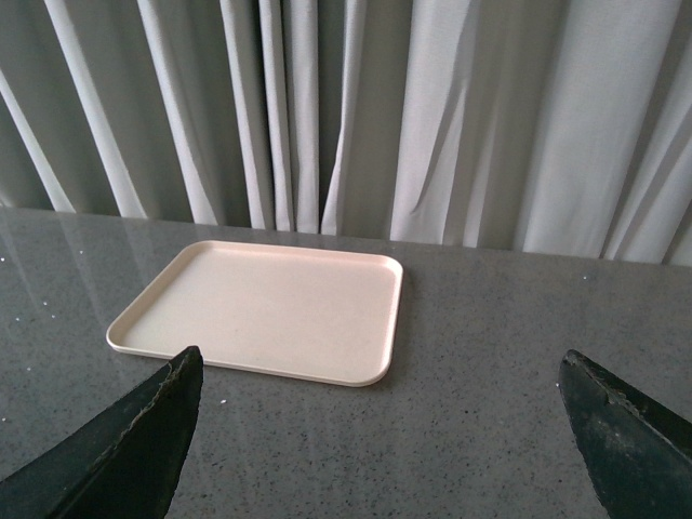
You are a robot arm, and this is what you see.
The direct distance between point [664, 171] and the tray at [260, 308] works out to 50cm.
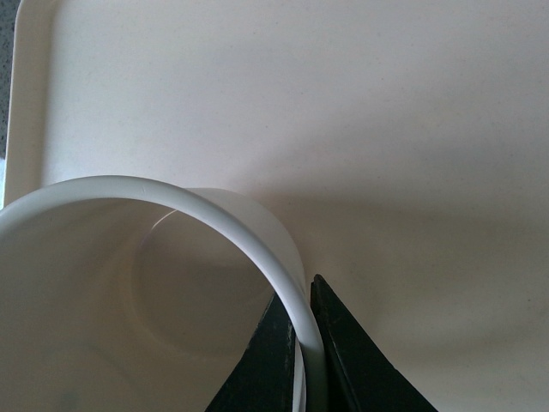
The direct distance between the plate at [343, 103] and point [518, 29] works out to 8cm.
